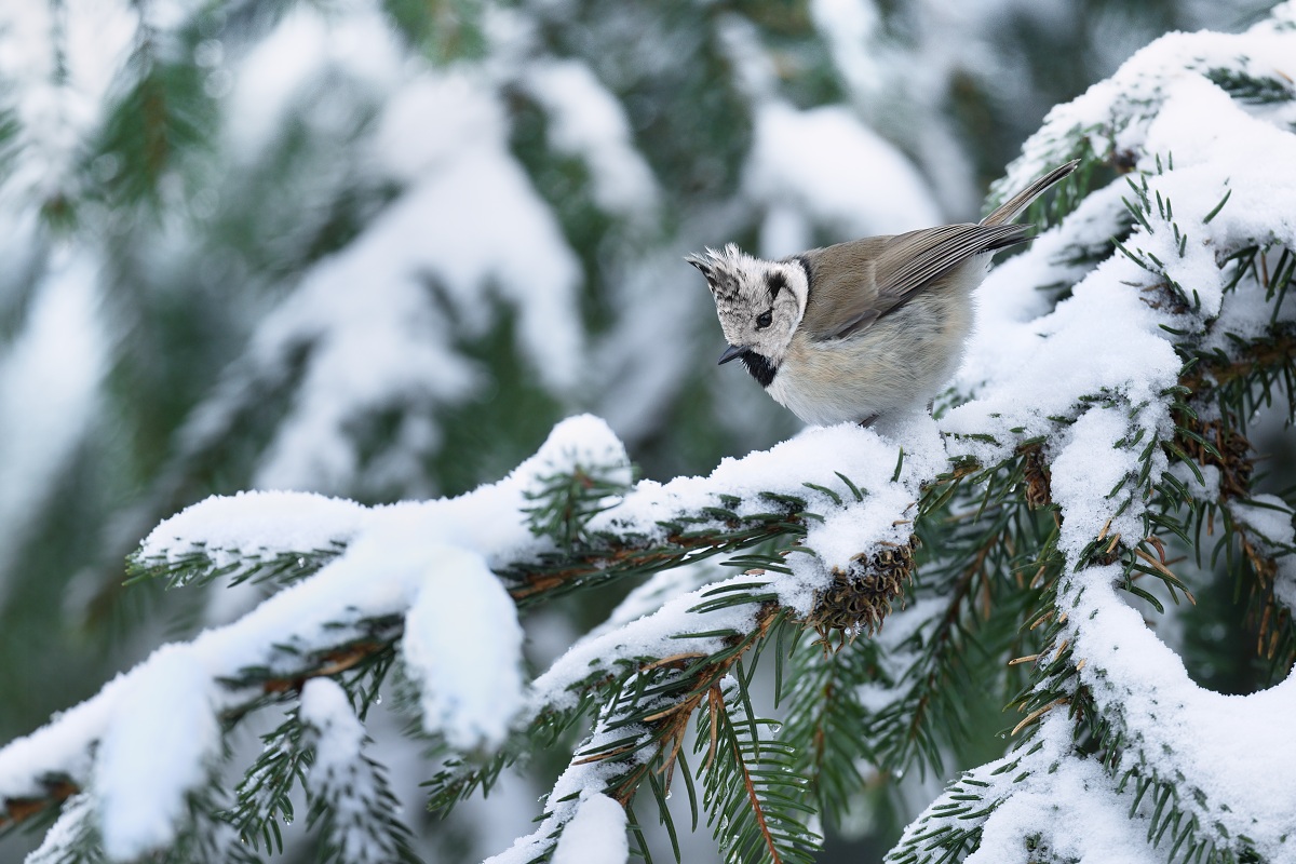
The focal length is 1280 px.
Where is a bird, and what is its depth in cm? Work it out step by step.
Location: (860, 311)
Endpoints: (724, 362), (1077, 163)
Span in the image = sqrt((1077 - 724)**2 + (362 - 163)**2) = 405 px
Actual span ~ 11.0 cm
Depth = focal length * actual span / span in the image = 1280 * 11.0 / 405 = 34.8 cm
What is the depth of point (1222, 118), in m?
0.270
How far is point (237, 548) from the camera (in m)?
0.213
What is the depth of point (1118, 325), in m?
0.253
